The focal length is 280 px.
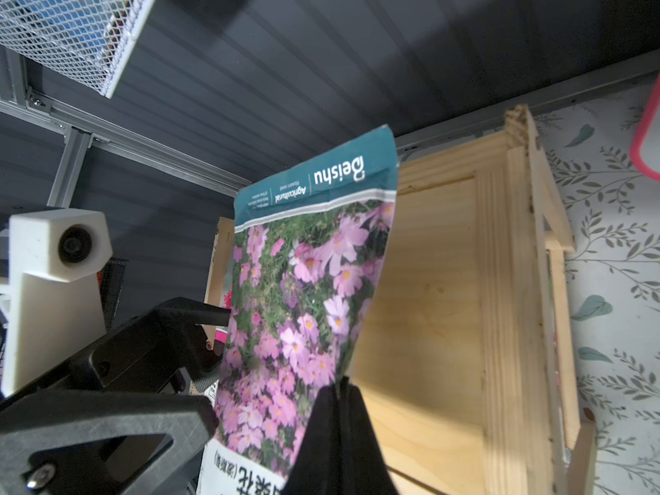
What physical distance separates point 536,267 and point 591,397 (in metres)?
0.243

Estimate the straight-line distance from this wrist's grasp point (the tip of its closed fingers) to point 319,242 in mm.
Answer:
55

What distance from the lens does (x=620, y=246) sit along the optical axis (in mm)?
246

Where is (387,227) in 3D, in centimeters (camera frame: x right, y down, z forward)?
(2.0, -0.6, 9.4)

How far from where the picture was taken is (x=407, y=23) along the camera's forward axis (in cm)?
30.3

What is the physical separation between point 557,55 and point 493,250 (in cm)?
33.4

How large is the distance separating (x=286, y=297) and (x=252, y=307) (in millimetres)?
29

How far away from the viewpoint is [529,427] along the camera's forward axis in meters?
0.101

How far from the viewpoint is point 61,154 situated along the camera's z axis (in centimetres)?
58.8

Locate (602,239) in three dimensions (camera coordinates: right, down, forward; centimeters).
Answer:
(26.3, -0.7, 25.6)

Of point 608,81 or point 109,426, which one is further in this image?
point 608,81

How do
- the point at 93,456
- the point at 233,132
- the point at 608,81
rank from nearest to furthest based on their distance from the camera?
the point at 93,456, the point at 608,81, the point at 233,132

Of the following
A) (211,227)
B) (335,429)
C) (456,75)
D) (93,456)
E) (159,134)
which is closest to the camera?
(335,429)

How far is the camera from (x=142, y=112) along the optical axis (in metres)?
0.556

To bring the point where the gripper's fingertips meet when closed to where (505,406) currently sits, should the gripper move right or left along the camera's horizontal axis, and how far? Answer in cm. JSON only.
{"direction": "right", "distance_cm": 6.5}

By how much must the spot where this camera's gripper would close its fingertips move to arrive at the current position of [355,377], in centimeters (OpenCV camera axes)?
(1.2, 3.0, 8.6)

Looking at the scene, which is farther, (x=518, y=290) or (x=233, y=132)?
(x=233, y=132)

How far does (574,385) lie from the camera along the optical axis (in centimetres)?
23.9

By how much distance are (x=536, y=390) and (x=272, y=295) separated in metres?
0.112

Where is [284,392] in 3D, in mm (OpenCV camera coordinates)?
(-18, 54, 112)

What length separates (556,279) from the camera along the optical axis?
25.8cm

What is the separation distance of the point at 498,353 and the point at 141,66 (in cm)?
56.3

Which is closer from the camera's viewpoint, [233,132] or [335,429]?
[335,429]

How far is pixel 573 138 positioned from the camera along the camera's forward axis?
0.286 m

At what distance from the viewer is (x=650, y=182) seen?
238 mm

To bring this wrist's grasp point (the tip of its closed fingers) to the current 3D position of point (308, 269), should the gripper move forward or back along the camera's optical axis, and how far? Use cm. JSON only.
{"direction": "forward", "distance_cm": 2.0}

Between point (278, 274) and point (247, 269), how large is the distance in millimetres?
29
